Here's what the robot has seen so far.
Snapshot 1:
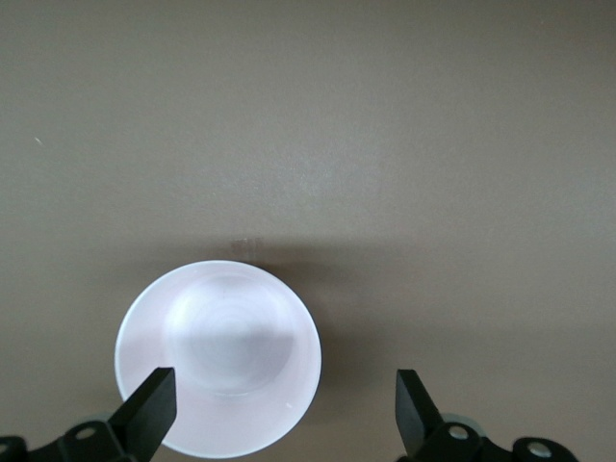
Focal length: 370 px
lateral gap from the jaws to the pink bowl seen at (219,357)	5.4 cm left
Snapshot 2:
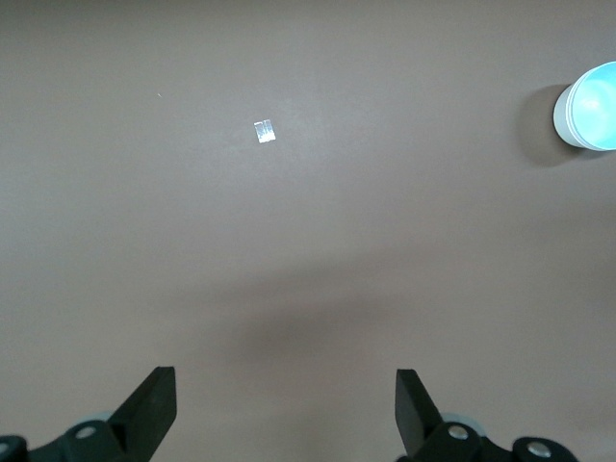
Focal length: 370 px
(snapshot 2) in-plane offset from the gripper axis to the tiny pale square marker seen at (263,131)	6.0 cm left, 18.1 cm up
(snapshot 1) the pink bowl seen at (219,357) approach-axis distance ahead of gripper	9.3 cm
